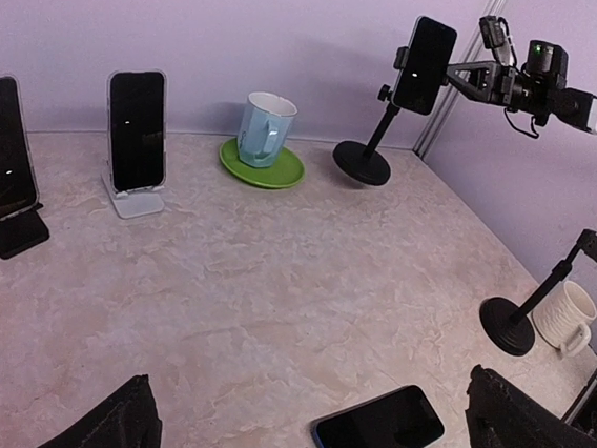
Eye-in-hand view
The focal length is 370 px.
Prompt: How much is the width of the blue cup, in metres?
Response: 0.075

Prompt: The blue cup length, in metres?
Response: 0.127

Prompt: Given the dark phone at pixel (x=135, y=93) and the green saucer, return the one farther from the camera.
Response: green saucer

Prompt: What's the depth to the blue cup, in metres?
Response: 0.549

